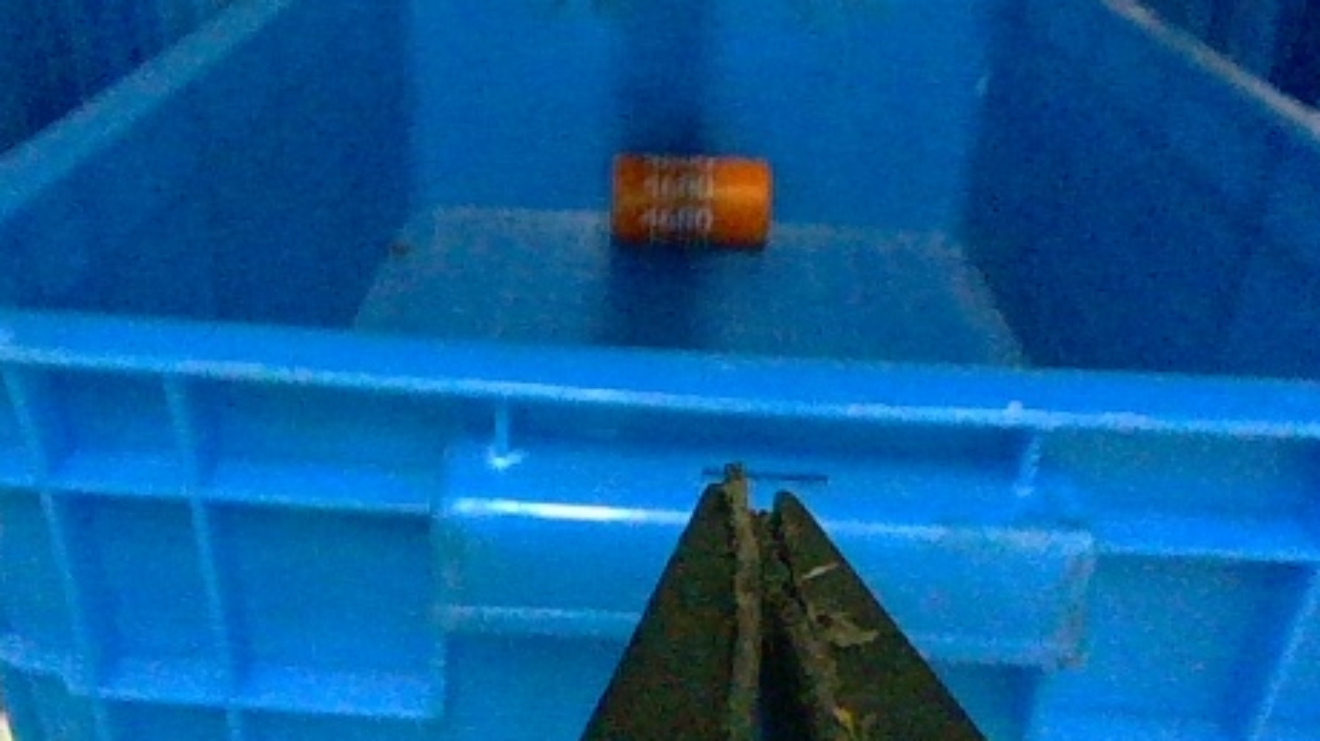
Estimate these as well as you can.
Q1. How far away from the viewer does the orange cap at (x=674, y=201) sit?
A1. Estimated at 56.4 centimeters.

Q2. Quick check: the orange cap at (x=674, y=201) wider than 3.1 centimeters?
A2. Yes

